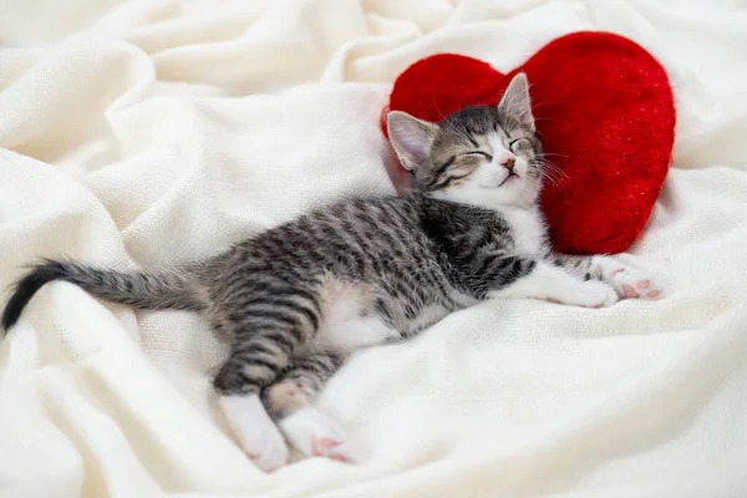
- dist pixel (731, 346) to the red heart pillow @ (573, 127)?
- approx. 20.9 cm
- How far is pixel (196, 269) from pixel (407, 390)?
- approx. 15.8 cm
- Tell me if the red heart pillow is nearer to the camera than 120 cm. (yes/no)
- yes
- Tell me which of pixel (196, 269) and pixel (731, 346) is more distant from the lens.
- pixel (196, 269)
